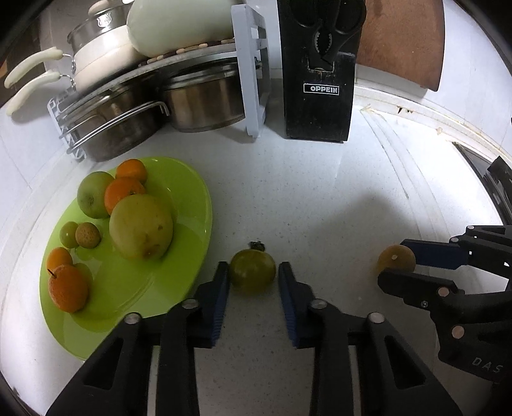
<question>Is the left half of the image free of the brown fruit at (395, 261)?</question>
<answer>yes</answer>
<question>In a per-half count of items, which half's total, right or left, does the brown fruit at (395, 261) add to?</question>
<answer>right</answer>
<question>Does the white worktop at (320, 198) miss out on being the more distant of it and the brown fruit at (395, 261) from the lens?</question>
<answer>no</answer>
